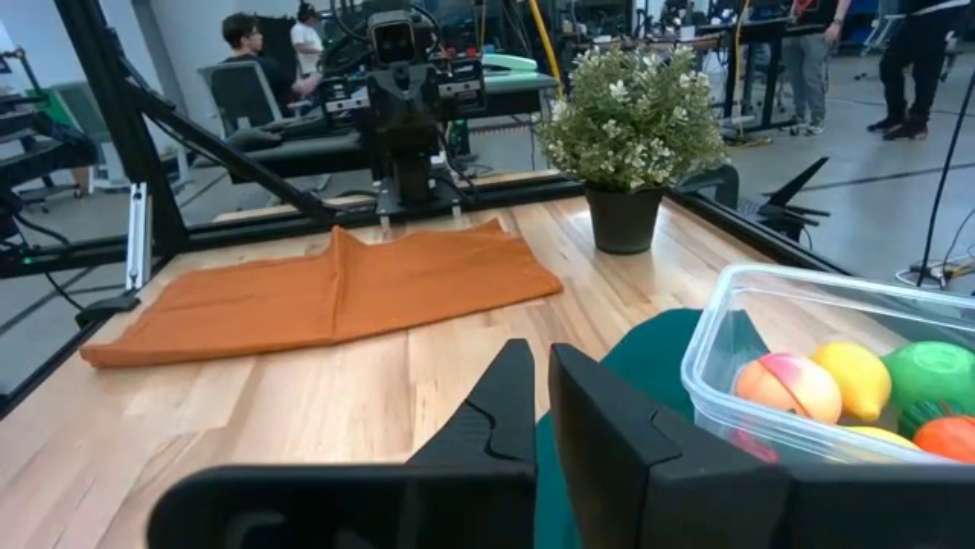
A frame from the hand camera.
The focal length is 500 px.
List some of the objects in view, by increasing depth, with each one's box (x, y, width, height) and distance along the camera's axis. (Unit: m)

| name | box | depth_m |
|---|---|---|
| red toy tomato | [914, 416, 61, 48] | 0.245 |
| toy peach | [734, 352, 108, 72] | 0.276 |
| yellow toy lemon | [810, 342, 81, 80] | 0.287 |
| green toy pepper | [882, 342, 93, 68] | 0.288 |
| clear plastic container | [681, 265, 294, 199] | 0.366 |
| teal cloth | [535, 310, 233, 239] | 0.373 |
| potted plant | [539, 49, 188, 204] | 0.477 |
| orange cloth | [81, 221, 481, 147] | 0.546 |

